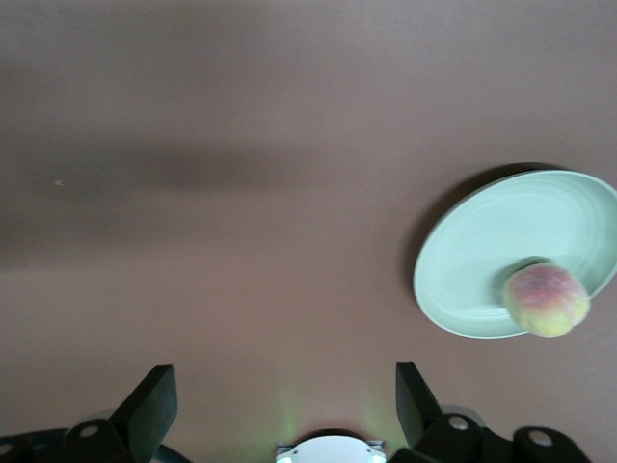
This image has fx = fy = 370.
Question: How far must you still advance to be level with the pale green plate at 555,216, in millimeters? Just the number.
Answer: 229

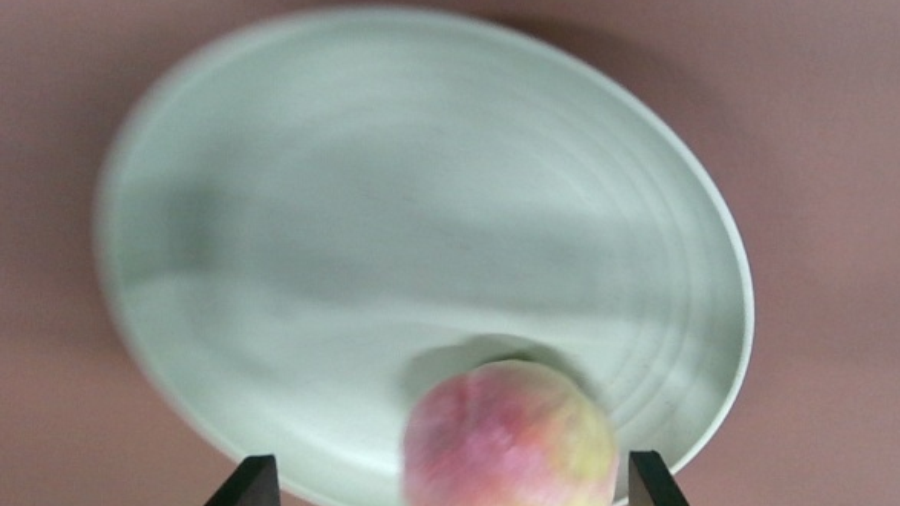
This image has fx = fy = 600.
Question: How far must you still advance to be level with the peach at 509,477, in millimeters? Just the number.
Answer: 14

